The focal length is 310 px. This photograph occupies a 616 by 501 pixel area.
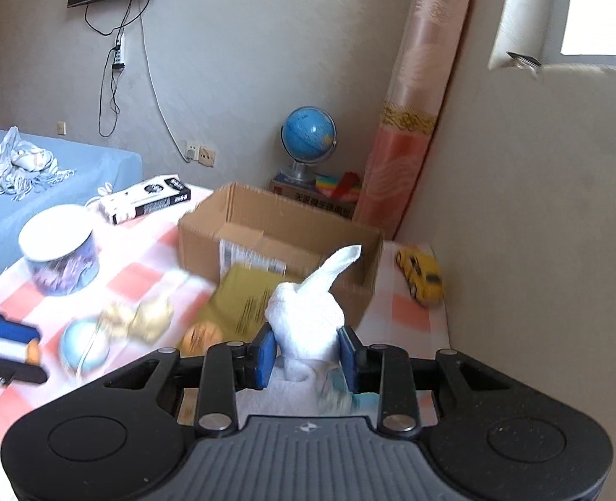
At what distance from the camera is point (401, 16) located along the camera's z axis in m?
0.920

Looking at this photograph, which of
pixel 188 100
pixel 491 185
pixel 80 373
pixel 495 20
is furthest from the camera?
pixel 188 100

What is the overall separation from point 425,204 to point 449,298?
0.362m

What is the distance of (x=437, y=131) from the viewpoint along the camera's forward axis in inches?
30.22

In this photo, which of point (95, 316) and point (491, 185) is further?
point (491, 185)

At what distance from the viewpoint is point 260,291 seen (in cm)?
28.1

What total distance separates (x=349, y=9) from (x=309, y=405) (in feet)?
4.302

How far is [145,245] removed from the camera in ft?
1.292

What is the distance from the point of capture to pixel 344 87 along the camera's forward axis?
1.123 metres

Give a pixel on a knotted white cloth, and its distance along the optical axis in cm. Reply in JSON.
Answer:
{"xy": [306, 311], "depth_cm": 13.3}

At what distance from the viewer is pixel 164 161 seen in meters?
1.451

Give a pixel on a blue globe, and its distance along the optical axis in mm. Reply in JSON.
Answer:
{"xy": [309, 135], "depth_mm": 1059}

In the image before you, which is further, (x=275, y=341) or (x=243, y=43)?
(x=243, y=43)

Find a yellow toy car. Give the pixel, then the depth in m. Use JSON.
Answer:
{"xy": [422, 280], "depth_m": 0.413}

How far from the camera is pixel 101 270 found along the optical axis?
335mm

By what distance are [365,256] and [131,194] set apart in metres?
0.390

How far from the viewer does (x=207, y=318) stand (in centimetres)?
24.1

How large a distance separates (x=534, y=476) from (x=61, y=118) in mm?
2307

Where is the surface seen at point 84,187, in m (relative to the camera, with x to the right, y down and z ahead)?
(-0.627, -0.181, 0.704)

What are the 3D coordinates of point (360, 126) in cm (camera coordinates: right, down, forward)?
(21.1, -50.4, 119.3)
